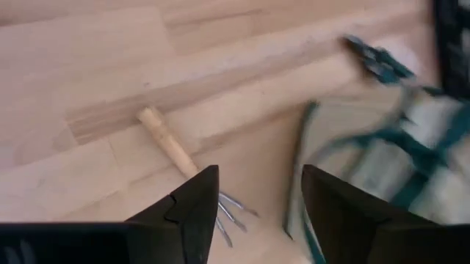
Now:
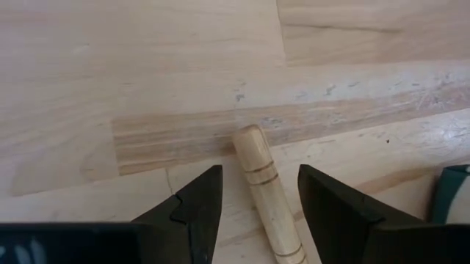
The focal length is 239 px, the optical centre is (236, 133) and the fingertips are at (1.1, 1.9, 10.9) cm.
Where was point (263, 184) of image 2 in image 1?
[161, 138]
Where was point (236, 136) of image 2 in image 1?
[137, 113]
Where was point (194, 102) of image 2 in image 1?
[115, 93]
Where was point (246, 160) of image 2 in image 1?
[147, 127]
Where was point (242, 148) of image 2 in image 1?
[143, 120]
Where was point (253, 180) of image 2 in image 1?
[156, 137]
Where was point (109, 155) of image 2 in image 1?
[68, 134]
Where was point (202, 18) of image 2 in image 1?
[107, 37]
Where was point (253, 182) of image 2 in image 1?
[156, 138]
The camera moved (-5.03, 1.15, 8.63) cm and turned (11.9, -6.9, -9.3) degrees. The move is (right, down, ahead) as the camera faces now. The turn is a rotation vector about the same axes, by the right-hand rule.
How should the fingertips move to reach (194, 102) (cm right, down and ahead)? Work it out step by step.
Match in image 1: (115, 93)
Lens distortion: small
Without the rotation = (115, 93) rotated by (-11.9, 6.9, 9.3) degrees = (155, 128)
Shift in x = 155 - 194 = -39 px
Pixels from centre = 155 - 236 = -81 px
Depth = (focal length * move right - pixels from centre * move ahead) / shift = (239 * (-5.03) - (-81) * 8.63) / (-39) = (-1202.17 - (-699.03)) / (-39) = -503.14 / (-39) = 12.9 cm
Right of the camera = (x - centre x) * depth / focal length = (194 - 236) * 12.9 / 239 = -2.3 cm
Down from the camera = (y - centre y) * depth / focal length = (102 - 133) * 12.9 / 239 = -1.7 cm
From the fingertips = (right, down, depth) - fingertips = (-2.3, -1.7, 12.9) - (1.1, 1.9, 10.9) = (-3.4, -3.6, 2.0) cm
Would closing now pinch that exact spot? no
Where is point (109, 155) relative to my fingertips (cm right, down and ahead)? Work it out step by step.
Match in image 1: (68, 134)
Lens distortion: small
Without the rotation = (68, 134) rotated by (-11.9, 6.9, 9.3) degrees = (104, 159)
Shift in x = 104 - 109 = -5 px, too small to triangulate
Depth by eye ≈ 10.7 cm
Right of the camera = (x - centre x) * depth / focal length = (109 - 236) * 10.7 / 239 = -5.7 cm
Down from the camera = (y - centre y) * depth / focal length = (155 - 133) * 10.7 / 239 = 1.0 cm
From the fingertips = (right, down, depth) - fingertips = (-5.7, 1.0, 10.7) - (1.1, 1.9, 10.9) = (-6.8, -0.9, -0.2) cm
Would closing now pinch that exact spot? no
